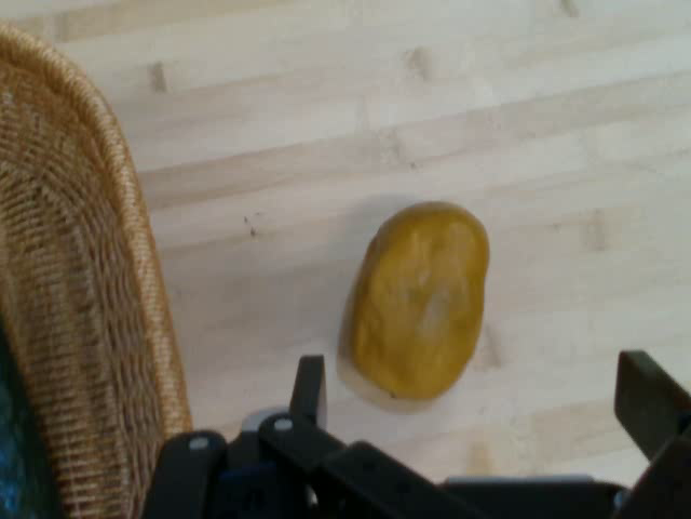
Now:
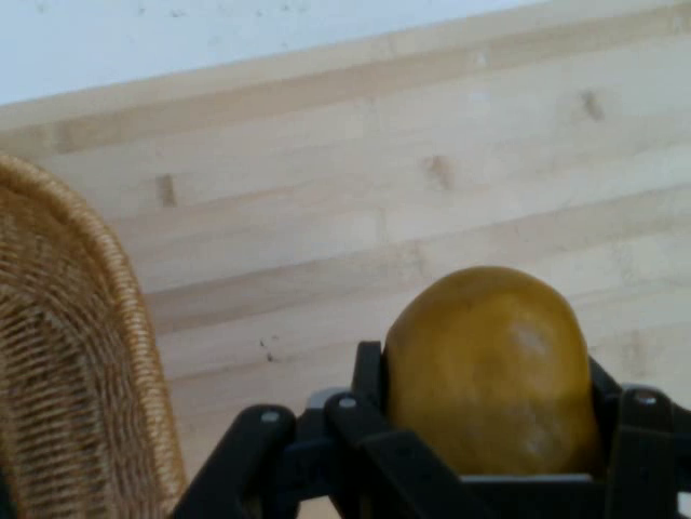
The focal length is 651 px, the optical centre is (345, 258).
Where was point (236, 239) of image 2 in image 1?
[223, 124]
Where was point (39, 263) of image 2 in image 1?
[36, 140]
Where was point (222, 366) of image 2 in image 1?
[209, 238]
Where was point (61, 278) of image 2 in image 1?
[57, 154]
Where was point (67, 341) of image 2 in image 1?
[63, 213]
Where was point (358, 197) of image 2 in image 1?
[341, 86]
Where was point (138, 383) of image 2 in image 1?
[127, 227]
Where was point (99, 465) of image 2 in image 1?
[93, 326]
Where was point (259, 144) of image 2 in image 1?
[246, 35]
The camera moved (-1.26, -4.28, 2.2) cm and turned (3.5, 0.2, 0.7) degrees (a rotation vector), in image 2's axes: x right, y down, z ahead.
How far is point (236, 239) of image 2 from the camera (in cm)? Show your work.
In image 1: (223, 124)
Lens distortion: small
With the camera's turn undone = (223, 124) rotated by (-3.5, -0.2, -0.7) degrees = (221, 166)
Shift in y = 166 - 239 = -73 px
Pixels from centre = 166 - 258 = -92 px
Depth = (focal length * move down - pixels from centre * move ahead) / shift = (651 * (-4.28) - (-92) * 2.2) / (-73) = (-2786.28 - (-202.4)) / (-73) = -2583.88 / (-73) = 35.4 cm
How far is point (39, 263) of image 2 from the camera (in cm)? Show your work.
In image 1: (36, 140)
Lens distortion: small
With the camera's turn undone = (36, 140) rotated by (-3.5, -0.2, -0.7) degrees = (35, 184)
Shift in y = 184 - 263 = -79 px
Pixels from centre = 184 - 258 = -74 px
Depth = (focal length * move down - pixels from centre * move ahead) / shift = (651 * (-4.28) - (-74) * 2.2) / (-79) = (-2786.28 - (-162.8)) / (-79) = -2623.48 / (-79) = 33.2 cm
